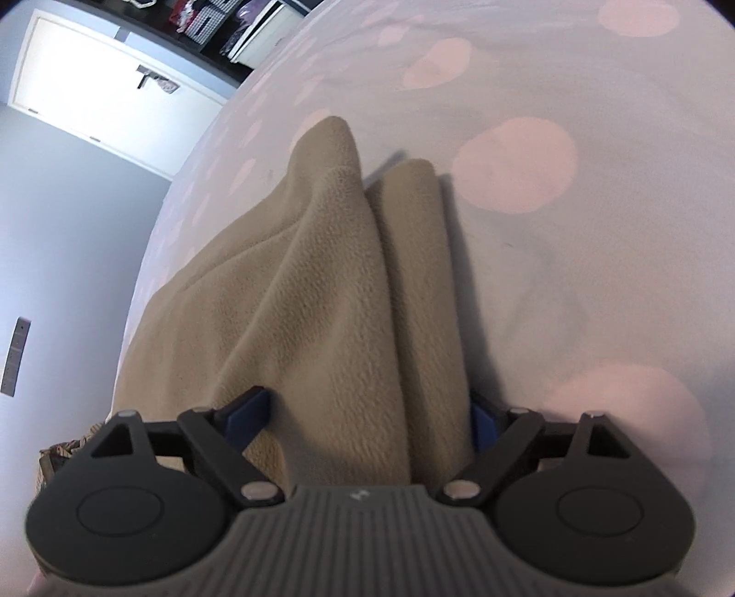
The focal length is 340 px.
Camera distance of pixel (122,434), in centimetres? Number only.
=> 6.8
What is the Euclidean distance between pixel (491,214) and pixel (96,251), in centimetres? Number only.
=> 240.2
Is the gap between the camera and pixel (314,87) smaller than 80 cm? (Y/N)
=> Y
